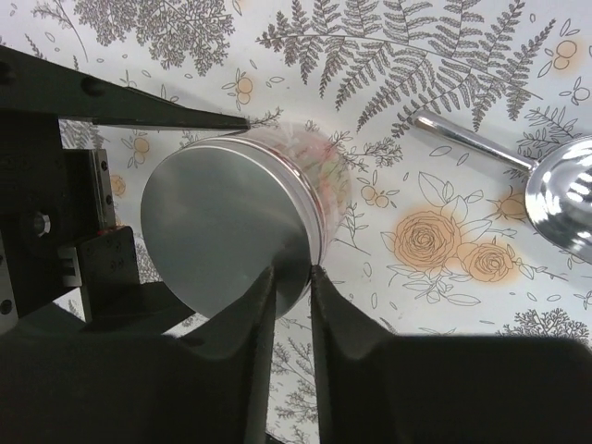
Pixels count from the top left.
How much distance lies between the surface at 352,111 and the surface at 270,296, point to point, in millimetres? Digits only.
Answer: 143
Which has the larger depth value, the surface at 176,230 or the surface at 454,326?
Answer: surface at 454,326
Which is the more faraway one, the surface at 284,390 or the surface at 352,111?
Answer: surface at 284,390
